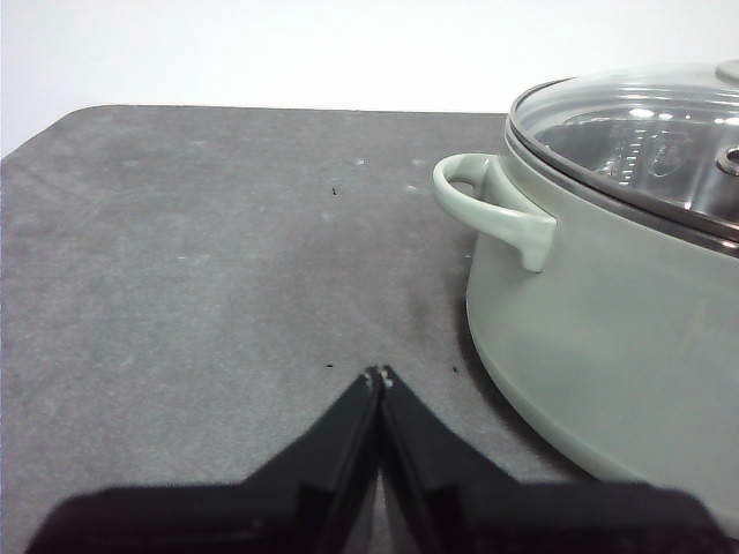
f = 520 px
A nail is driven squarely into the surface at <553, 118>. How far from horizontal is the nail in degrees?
42°
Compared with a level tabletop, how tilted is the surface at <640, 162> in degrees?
72°
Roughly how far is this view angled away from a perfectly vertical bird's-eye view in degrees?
57°
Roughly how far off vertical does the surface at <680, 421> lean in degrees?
2°
